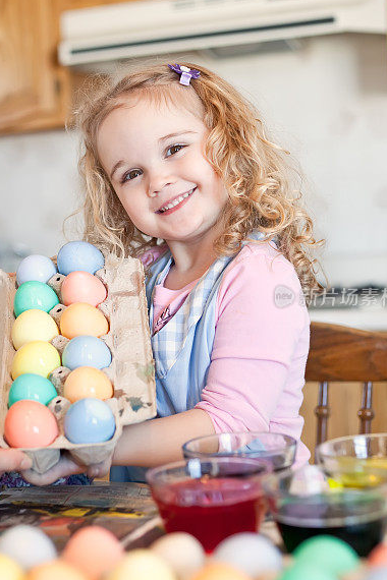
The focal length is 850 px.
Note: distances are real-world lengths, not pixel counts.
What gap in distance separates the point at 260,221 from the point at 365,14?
1.48 meters

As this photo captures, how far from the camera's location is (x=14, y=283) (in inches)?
48.1

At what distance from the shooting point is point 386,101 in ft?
9.81

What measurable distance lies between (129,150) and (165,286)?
0.27 metres

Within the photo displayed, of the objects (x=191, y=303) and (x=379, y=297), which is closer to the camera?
(x=191, y=303)

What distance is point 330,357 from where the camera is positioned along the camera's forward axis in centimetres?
140

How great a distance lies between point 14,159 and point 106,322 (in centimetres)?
247

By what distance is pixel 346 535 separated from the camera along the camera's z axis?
25.7 inches

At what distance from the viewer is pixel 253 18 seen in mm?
2706

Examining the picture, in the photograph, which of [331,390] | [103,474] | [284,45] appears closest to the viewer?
[103,474]

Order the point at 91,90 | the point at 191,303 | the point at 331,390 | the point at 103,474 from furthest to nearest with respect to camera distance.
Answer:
the point at 331,390
the point at 91,90
the point at 191,303
the point at 103,474

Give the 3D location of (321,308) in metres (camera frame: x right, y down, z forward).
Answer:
(0.39, 0.06, 2.61)

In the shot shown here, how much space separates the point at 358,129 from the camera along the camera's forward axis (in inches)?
119

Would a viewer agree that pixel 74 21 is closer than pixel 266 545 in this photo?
No

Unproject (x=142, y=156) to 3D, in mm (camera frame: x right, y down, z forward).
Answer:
(-81, -211, 1339)

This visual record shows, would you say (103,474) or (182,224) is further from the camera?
(182,224)

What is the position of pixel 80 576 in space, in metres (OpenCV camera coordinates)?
(-0.08, 0.20, 0.59)

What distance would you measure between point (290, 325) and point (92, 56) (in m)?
1.92

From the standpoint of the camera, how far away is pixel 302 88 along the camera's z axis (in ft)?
10.1

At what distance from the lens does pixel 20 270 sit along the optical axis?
1186 millimetres

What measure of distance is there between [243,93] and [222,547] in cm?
249

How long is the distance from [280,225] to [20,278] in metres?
0.43

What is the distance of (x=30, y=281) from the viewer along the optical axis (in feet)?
3.81
